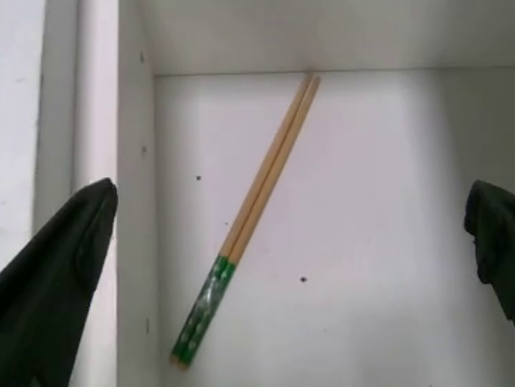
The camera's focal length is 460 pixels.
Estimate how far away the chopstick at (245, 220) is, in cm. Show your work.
Actual size ≈ 23.4 cm
Edges: (177, 364), (314, 77)
Size in pixels = sqrt((314 - 177)^2 + (364 - 77)^2) = 318 px
Distance = focal length * actual size / size in pixels = 460 * 23.4 / 318 = 33.8 cm
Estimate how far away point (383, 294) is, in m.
0.313
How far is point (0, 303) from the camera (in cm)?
7.9
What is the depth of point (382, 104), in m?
0.357
